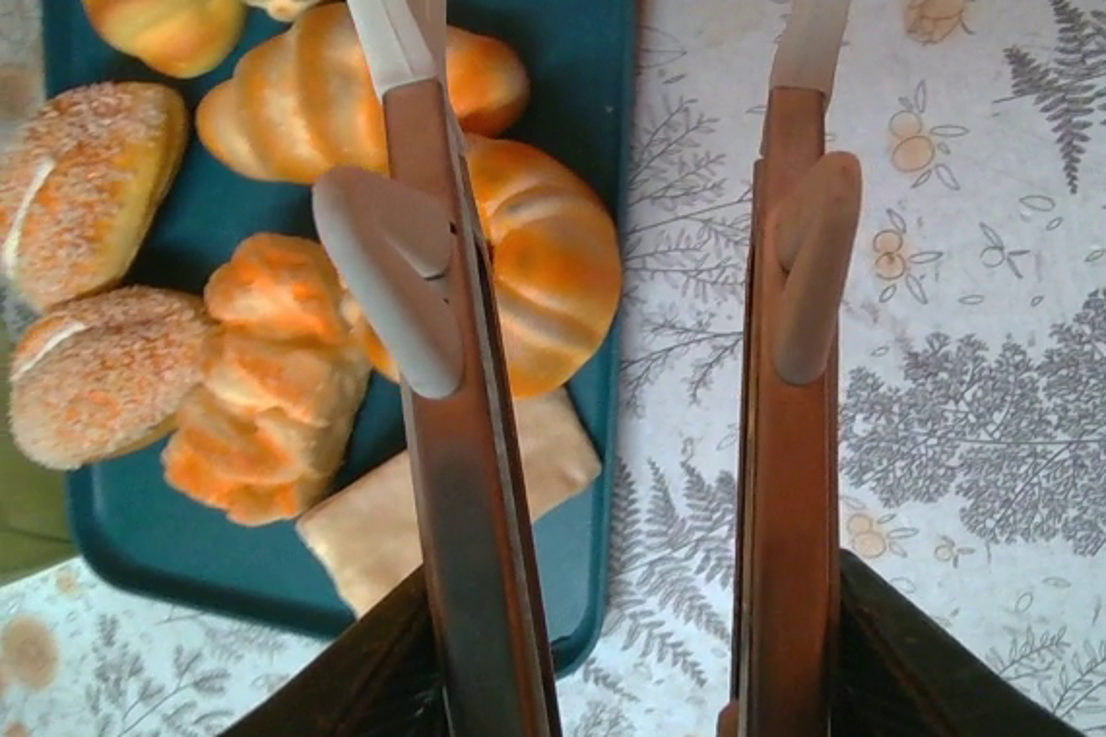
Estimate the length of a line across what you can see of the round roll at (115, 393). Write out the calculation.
Actual size ~ 6.3 cm
Opposite edges: (88, 299), (132, 450)
Apparent size = sqrt((132 - 88)**2 + (450 - 299)**2) = 157 px
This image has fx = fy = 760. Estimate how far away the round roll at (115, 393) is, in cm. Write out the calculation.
Depth = focal length * actual size / apparent size = 760 * 6.3 / 157 = 30.5 cm
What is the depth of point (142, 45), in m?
0.291
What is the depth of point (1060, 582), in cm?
24.5
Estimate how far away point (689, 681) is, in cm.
28.6
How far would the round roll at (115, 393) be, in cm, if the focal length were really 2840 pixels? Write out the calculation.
Depth = focal length * actual size / apparent size = 2840 * 6.3 / 157 = 114.0 cm
